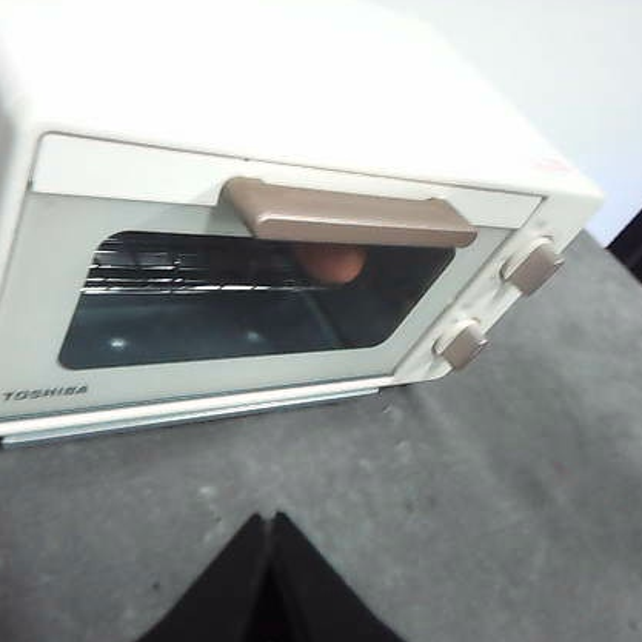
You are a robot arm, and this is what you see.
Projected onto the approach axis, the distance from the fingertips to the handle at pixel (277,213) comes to 16.7cm.
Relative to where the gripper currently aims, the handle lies 0.2cm right and 3.1cm up.
